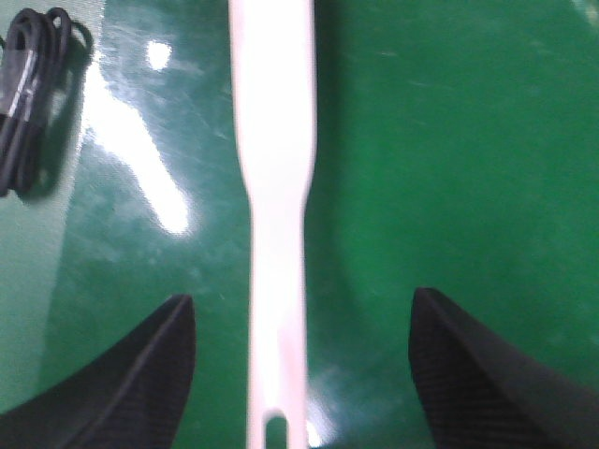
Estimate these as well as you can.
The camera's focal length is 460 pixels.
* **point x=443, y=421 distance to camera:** 10 cm
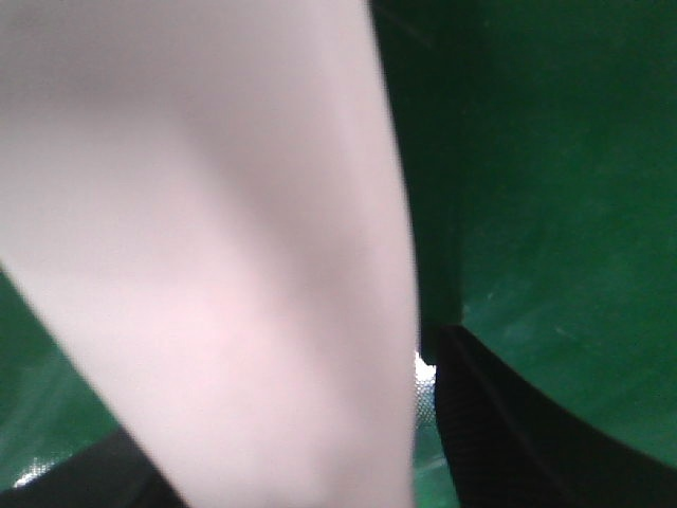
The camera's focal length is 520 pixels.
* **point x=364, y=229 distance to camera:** 8 cm
